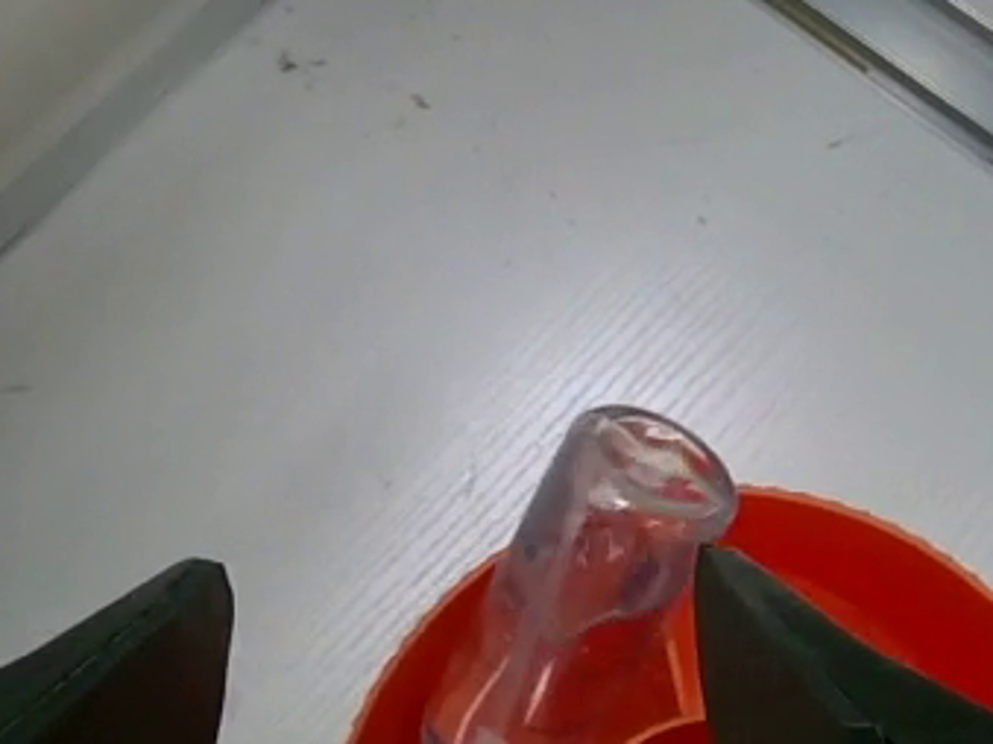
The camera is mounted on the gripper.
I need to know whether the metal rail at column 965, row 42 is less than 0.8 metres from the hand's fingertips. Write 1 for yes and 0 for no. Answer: 1
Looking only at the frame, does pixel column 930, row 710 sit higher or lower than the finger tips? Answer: lower
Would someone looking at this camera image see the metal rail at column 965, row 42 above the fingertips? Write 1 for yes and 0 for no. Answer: 1
